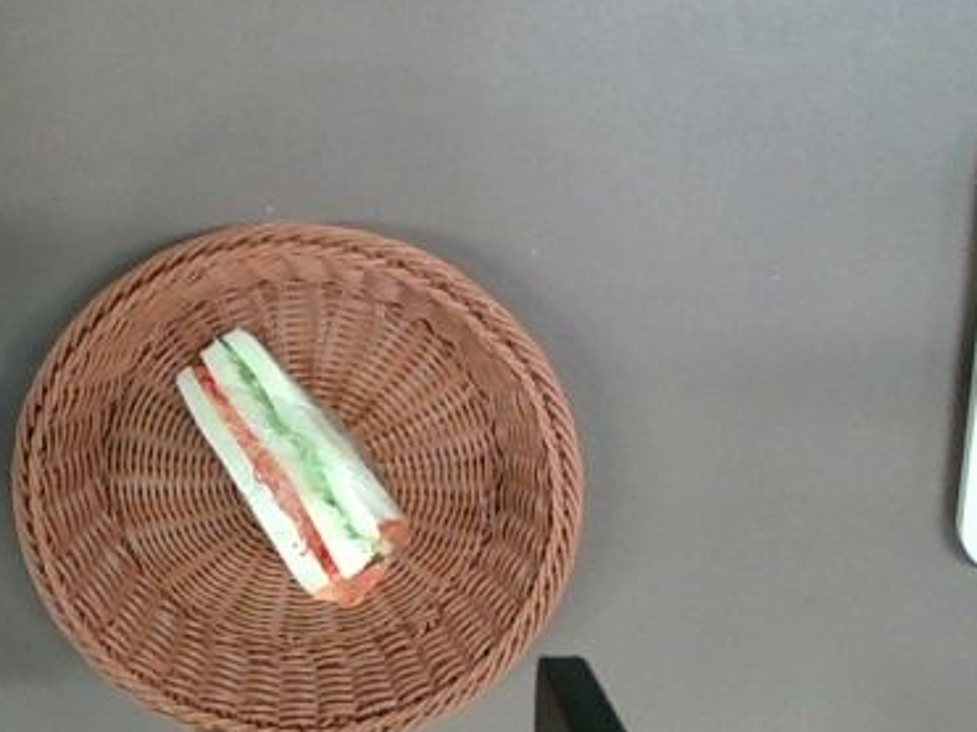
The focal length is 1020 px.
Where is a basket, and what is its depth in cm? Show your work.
Position in the image: (114, 533)
Endpoints: (11, 487), (583, 487)
Size in pixels = 583 - 11 = 572 px
True size ≈ 29.3 cm
Depth = focal length · true size / size in pixels = 1020 · 29.3 / 572 = 52.2 cm
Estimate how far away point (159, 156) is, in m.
0.532
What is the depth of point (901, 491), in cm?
58.1
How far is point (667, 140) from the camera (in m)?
0.530
